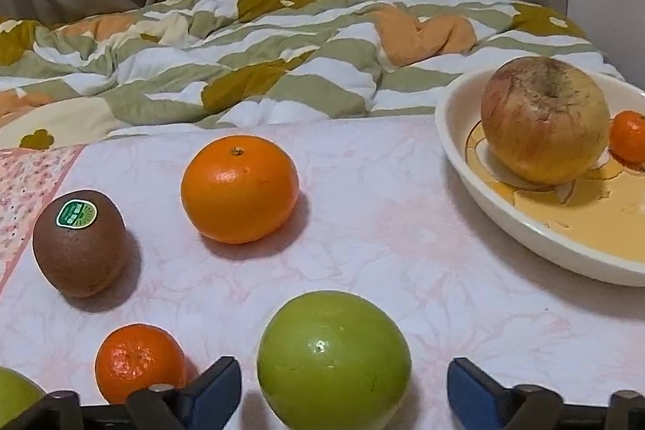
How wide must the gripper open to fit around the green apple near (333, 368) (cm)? Approx. 5.1 centimetres
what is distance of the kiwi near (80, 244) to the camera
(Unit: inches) Approx. 7.5 inches
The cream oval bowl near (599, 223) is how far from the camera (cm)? Approx. 22.2 centimetres
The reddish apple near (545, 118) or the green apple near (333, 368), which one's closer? The green apple
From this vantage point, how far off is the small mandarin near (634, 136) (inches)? Approx. 9.5 inches
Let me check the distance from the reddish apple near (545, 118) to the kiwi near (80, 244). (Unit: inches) Approx. 9.1 inches
